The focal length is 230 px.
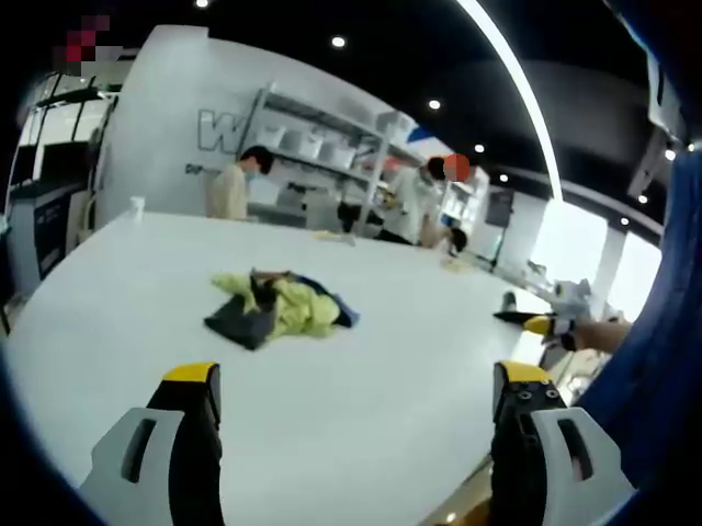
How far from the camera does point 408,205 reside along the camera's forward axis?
1.771m

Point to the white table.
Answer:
(132, 285)

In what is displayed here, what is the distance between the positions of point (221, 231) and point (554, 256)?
228.02 inches

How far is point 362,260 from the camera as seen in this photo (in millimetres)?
989

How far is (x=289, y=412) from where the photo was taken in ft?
0.743

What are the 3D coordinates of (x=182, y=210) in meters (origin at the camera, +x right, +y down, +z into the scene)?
(-1.957, -0.593, 2.051)

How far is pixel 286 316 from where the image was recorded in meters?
0.388

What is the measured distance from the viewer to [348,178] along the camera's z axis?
3.056m

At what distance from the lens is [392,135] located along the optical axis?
2569 millimetres

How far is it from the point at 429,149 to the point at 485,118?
126.9 centimetres

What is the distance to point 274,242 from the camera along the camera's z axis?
85.8 centimetres

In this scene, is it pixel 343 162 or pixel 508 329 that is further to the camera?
pixel 343 162

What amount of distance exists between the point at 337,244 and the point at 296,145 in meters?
1.559

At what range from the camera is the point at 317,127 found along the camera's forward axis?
2605 mm

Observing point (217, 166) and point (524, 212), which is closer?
point (217, 166)

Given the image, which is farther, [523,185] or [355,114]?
[523,185]

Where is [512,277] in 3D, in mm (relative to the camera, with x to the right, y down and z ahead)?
(2079, 190, 2599)

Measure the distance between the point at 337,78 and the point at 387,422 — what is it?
351.9cm
